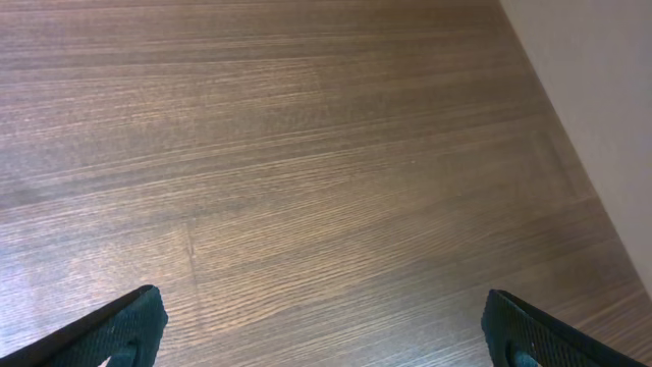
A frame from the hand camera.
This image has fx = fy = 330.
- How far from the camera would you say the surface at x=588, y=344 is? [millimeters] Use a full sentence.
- The depth of the surface at x=588, y=344 is 63mm.
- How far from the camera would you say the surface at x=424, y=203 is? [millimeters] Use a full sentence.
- The depth of the surface at x=424, y=203 is 359mm.
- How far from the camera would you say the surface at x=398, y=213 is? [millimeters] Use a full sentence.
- The depth of the surface at x=398, y=213 is 349mm.
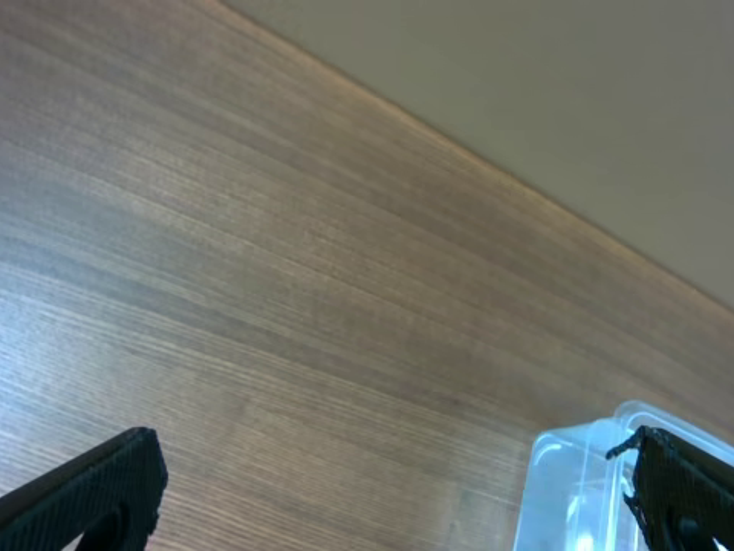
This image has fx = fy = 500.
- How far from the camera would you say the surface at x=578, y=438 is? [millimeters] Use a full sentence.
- The depth of the surface at x=578, y=438 is 382mm.
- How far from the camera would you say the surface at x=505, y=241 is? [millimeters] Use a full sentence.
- The depth of the surface at x=505, y=241 is 442mm.
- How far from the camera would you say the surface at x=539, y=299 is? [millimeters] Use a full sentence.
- The depth of the surface at x=539, y=299 is 432mm.
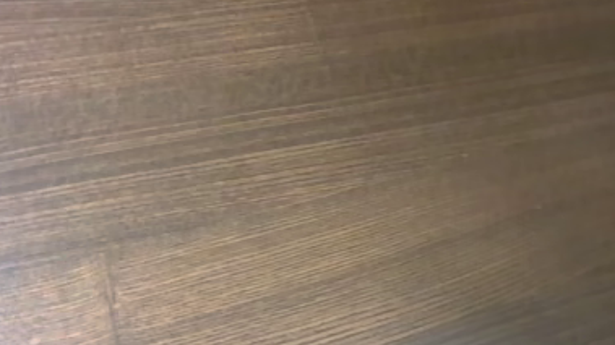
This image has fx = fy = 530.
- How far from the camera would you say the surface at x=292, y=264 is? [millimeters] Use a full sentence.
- The depth of the surface at x=292, y=264 is 320mm.
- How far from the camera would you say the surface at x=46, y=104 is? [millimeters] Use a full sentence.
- The depth of the surface at x=46, y=104 is 319mm.
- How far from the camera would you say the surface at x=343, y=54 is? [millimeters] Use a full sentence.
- The depth of the surface at x=343, y=54 is 374mm.
